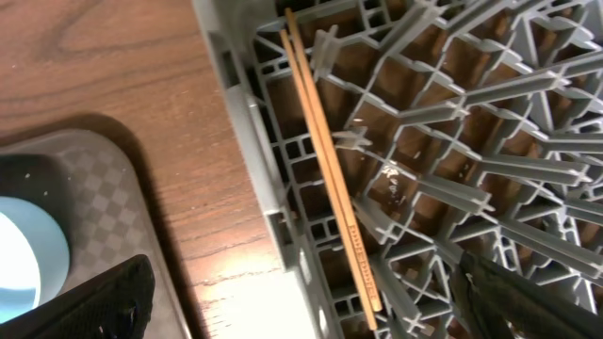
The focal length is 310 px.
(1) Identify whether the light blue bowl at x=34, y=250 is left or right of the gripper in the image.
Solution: left
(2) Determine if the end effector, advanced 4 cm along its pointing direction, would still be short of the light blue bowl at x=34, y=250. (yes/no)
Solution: Yes
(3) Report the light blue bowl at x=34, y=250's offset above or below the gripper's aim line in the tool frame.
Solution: 7.1 cm down
